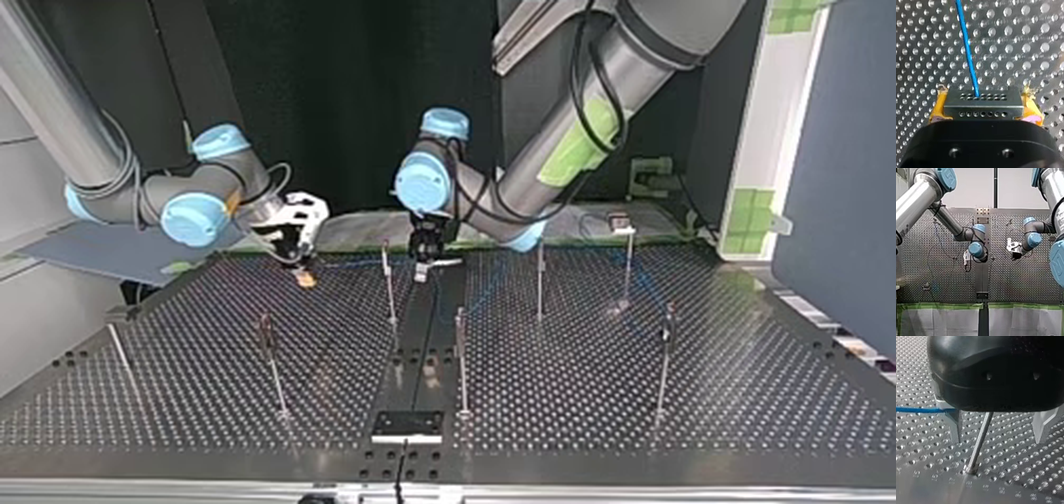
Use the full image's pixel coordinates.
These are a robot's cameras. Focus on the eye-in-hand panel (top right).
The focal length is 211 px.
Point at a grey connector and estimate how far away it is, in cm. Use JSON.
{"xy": [981, 108], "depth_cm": 10.8}
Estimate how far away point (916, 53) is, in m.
0.30
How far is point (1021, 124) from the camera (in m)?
0.09
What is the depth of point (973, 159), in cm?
7.0
